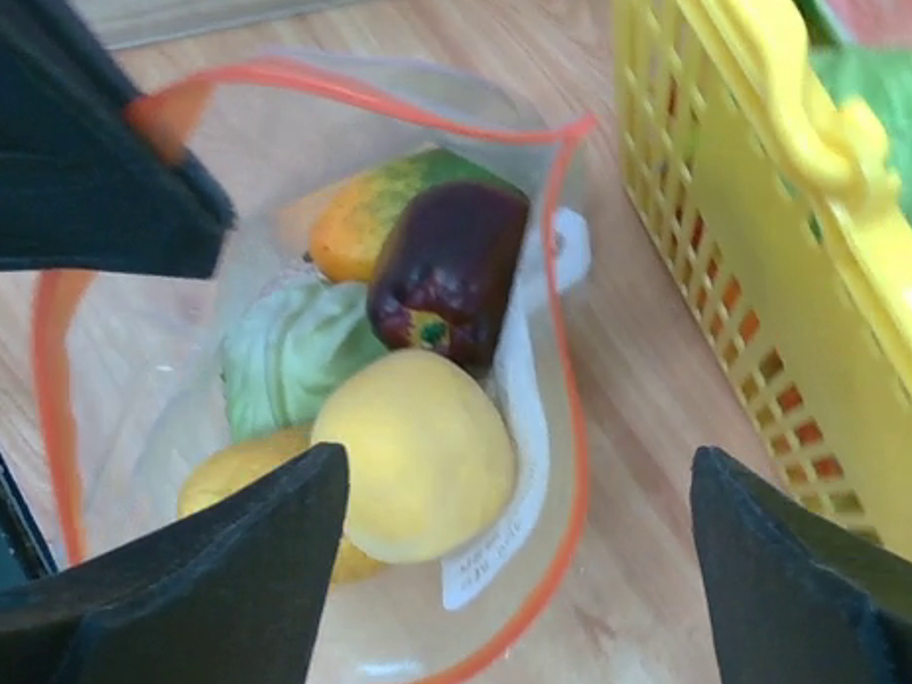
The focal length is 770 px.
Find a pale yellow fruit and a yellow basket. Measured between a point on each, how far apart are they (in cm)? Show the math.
Pale yellow fruit: pixel (426, 440), depth ≈ 22.4 cm
Yellow basket: pixel (899, 434), depth ≈ 21.3 cm
Offset across the image ≈ 13.4 cm
Depth offset = 22.4 - 21.3 = 1.1 cm
Total distance = √(offset across the image² + depth offset²) = √(13.4² + 1.1²) = 13.4 cm
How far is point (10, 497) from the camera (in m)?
0.38
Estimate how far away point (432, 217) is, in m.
0.27
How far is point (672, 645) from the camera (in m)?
0.36
